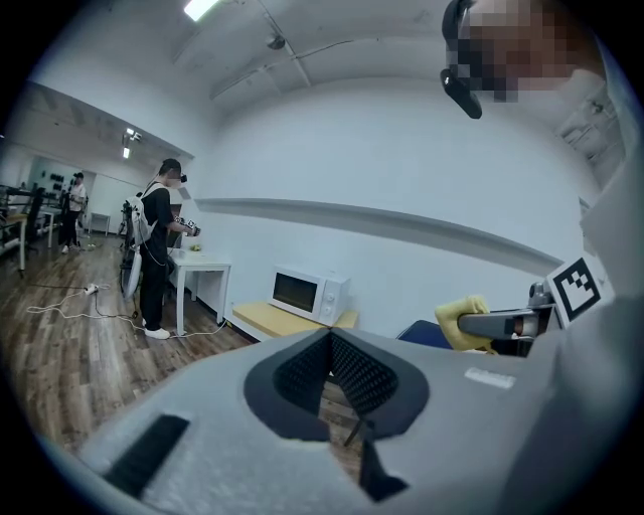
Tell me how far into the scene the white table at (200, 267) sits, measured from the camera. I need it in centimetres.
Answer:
About 126.7 centimetres
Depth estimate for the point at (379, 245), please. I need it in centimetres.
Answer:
About 110.7 centimetres
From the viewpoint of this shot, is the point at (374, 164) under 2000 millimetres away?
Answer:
Yes
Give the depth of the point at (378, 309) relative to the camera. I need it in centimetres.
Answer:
About 106.5 centimetres
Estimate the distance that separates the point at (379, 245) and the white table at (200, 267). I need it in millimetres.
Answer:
About 1667 millimetres
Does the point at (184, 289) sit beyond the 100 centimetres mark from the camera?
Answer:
Yes
